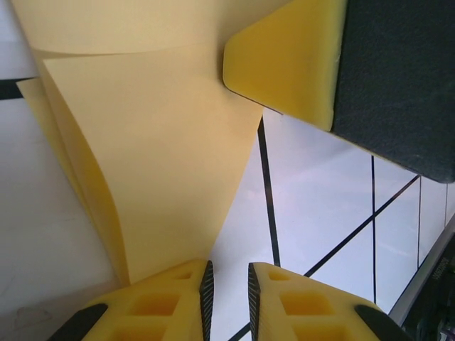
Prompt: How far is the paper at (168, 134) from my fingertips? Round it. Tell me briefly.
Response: I'd put it at 5 cm.

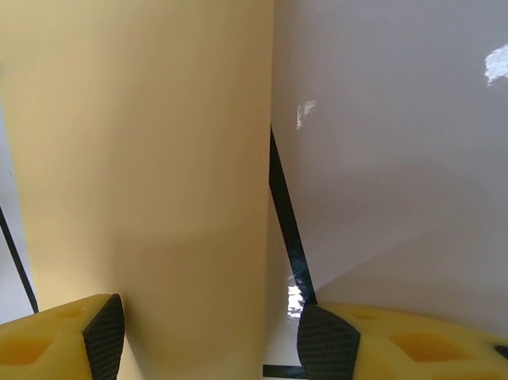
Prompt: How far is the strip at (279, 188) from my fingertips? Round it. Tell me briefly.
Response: I'd put it at 4 cm.

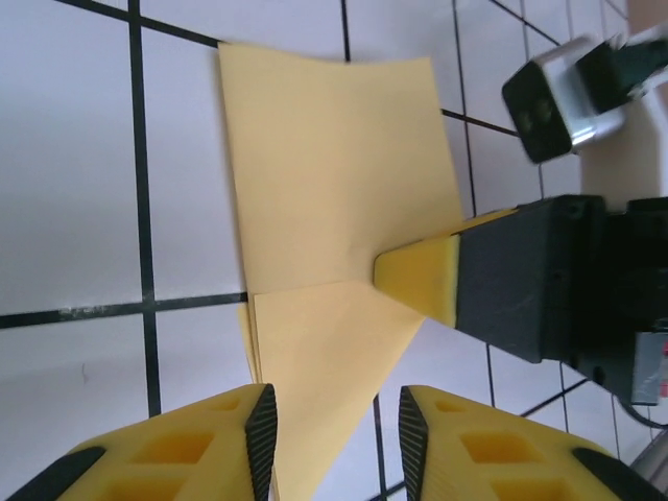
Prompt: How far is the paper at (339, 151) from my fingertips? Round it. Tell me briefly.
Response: I'd put it at 13 cm.

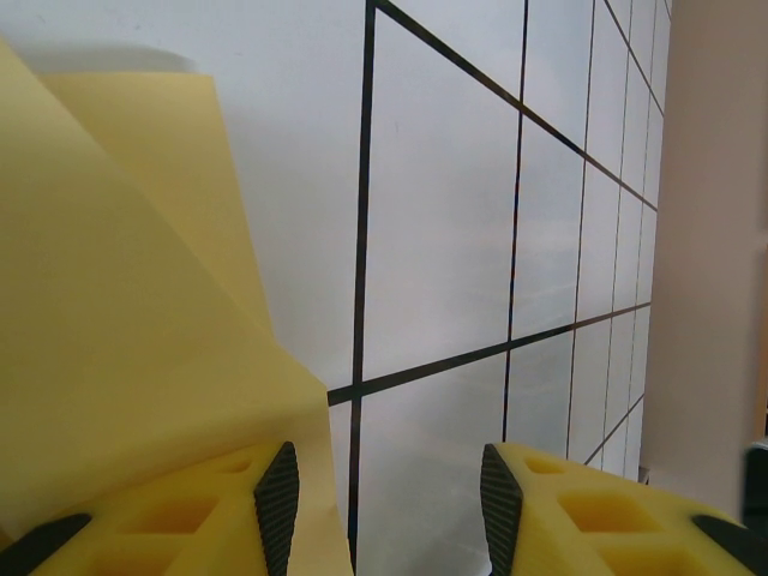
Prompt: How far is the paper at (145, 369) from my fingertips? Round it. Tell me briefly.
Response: I'd put it at 5 cm.

